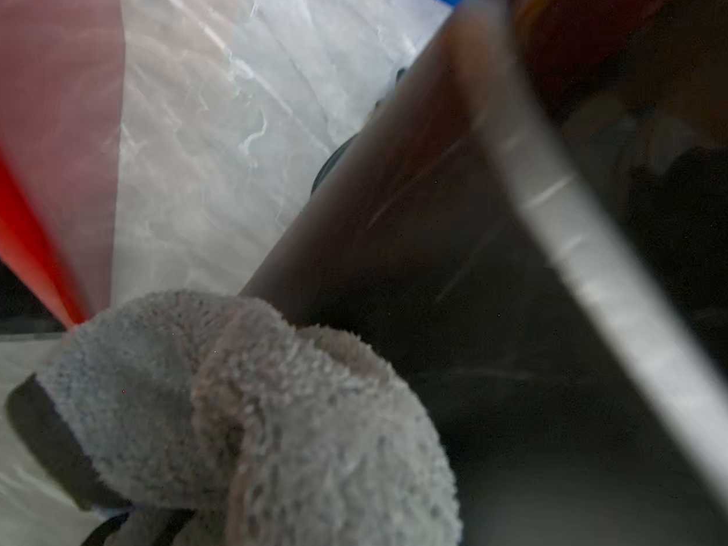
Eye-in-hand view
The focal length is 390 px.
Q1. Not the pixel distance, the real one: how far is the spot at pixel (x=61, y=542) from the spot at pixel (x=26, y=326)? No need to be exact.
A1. 8 centimeters

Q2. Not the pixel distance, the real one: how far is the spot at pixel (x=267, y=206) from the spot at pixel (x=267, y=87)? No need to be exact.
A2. 10 centimeters

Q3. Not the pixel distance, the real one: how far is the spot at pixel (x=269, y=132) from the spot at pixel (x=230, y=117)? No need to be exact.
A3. 3 centimeters

